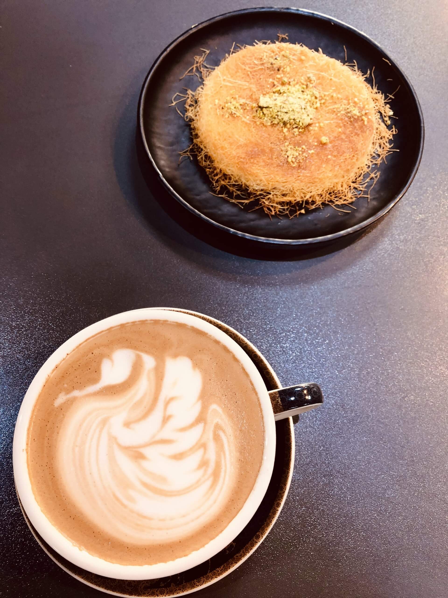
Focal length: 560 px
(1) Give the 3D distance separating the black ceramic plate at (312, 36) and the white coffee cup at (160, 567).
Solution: ~31.1 cm
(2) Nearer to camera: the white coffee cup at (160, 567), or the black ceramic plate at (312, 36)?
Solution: the white coffee cup
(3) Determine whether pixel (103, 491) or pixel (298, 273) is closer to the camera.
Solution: pixel (103, 491)
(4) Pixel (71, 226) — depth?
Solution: ~32.3 cm
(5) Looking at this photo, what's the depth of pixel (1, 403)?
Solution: ~29.2 cm
